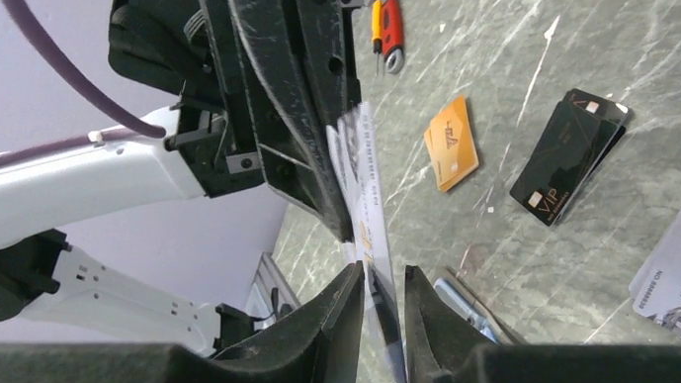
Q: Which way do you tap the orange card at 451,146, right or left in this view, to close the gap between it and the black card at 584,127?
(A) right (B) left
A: (A)
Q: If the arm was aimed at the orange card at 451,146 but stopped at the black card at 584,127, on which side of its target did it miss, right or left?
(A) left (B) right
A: (B)
